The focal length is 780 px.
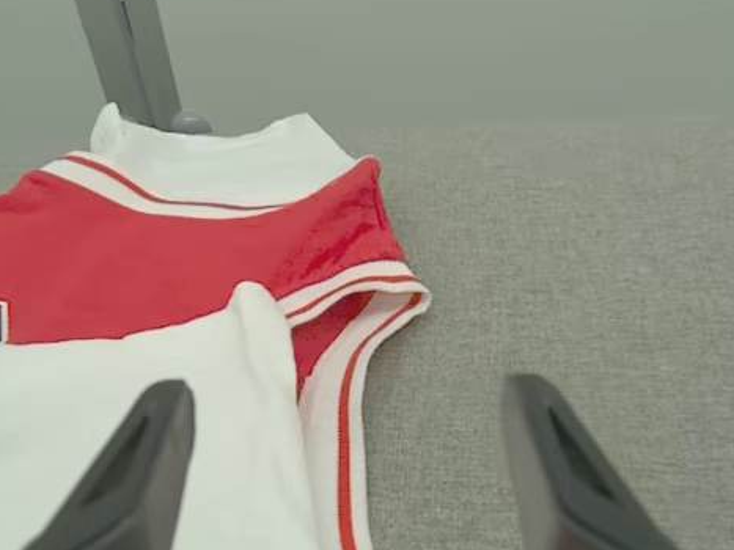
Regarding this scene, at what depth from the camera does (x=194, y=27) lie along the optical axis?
28.64 inches

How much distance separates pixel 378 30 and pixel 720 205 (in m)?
0.454

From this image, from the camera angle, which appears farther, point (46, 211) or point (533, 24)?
point (533, 24)

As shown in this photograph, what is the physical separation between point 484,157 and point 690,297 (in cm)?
13.2

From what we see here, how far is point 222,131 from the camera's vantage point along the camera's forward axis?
787mm

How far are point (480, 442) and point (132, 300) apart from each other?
0.445 feet

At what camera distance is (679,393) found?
23.6 cm

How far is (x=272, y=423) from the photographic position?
0.703ft

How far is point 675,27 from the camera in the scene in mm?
696

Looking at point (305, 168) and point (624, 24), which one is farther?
point (624, 24)

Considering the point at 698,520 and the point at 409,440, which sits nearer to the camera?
the point at 698,520

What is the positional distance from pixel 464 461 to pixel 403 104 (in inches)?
22.70

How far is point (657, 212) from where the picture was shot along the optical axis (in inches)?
12.59

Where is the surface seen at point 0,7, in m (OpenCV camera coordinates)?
(-0.343, -0.251, 0.727)

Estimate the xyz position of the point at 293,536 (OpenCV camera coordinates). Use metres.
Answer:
(-0.018, 0.064, 0.185)

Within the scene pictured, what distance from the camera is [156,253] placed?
301mm

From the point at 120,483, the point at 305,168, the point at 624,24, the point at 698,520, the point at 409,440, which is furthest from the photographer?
the point at 624,24

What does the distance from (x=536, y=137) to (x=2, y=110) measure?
609 mm

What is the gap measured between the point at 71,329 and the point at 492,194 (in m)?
0.183

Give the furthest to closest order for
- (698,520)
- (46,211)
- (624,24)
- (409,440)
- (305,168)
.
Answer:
(624,24)
(305,168)
(46,211)
(409,440)
(698,520)

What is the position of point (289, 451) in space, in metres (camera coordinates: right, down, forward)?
(-0.021, 0.048, 0.206)

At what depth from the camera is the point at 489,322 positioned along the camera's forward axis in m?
0.267

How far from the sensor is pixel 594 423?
8.95 inches
